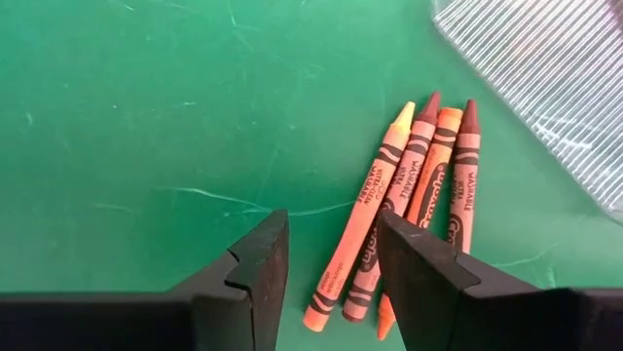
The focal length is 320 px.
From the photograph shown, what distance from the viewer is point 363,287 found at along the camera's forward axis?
12.0 centimetres

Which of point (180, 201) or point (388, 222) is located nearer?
point (388, 222)

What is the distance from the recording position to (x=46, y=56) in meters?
0.114

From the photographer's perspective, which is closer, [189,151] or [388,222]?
[388,222]

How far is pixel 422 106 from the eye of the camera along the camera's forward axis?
124 millimetres

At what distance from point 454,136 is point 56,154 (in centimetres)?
14.8

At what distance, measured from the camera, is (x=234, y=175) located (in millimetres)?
121

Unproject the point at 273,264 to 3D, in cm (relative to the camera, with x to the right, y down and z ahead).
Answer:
(-0.8, 2.1, 7.3)

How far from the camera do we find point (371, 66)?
0.399 feet

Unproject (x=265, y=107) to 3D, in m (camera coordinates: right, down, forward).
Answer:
(-0.016, -0.024, 0.120)

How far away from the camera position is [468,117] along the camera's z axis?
121mm

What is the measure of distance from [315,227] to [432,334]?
0.199 feet

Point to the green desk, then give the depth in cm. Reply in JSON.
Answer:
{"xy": [146, 127], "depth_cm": 11.7}

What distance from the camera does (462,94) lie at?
0.125 m

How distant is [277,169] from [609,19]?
0.144 m

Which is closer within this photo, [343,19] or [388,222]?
[388,222]

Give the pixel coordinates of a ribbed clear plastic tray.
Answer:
(545, 79)

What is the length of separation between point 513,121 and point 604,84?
40mm

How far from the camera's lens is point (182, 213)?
4.73 inches
